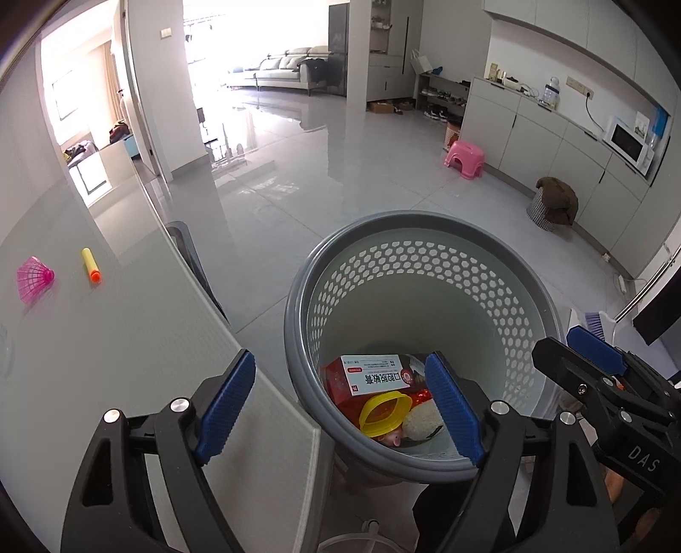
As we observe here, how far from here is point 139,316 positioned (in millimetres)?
166

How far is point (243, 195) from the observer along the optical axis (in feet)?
5.17

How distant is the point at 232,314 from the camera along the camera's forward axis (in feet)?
3.37

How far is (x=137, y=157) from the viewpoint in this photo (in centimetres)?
220.5

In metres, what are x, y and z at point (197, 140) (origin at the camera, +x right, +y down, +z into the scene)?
(-1.240, -1.249, 1.759)

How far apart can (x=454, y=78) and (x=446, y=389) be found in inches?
162.47

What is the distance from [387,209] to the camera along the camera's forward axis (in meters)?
1.49

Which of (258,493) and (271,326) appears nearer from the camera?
(258,493)

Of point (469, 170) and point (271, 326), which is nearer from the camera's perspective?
point (271, 326)

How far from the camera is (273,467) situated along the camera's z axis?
0.373ft

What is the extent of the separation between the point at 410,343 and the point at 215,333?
296 millimetres

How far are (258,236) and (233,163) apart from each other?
3.419ft

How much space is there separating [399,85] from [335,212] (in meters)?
2.97

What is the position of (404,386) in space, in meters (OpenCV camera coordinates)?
(0.085, 0.135, 0.323)

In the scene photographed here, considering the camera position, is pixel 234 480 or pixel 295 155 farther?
pixel 295 155

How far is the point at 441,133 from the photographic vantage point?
2479mm

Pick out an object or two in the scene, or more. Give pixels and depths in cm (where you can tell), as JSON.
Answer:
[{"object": "yellow square ring", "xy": [383, 412]}, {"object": "pink stool", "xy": [464, 157], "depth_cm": 174.2}, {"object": "red-and-white box", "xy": [370, 376], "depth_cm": 30.3}, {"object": "draped basket", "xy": [553, 204], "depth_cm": 130.7}, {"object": "grey table", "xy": [106, 362]}, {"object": "beige plush toy", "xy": [421, 425], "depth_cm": 29.6}]

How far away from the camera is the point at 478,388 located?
0.266 feet
